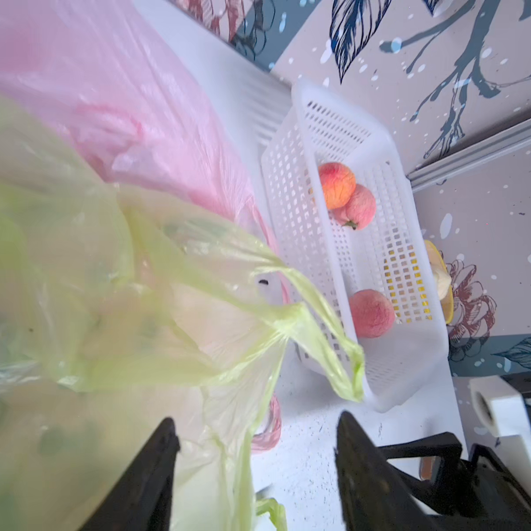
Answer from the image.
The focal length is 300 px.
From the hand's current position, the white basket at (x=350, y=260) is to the right.
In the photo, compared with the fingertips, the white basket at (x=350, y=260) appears higher.
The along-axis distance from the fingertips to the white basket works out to 38.8 centimeters.
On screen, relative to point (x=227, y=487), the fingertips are higher.
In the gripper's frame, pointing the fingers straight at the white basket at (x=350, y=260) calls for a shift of 16.6 centimeters to the right and 14.2 centimeters down.
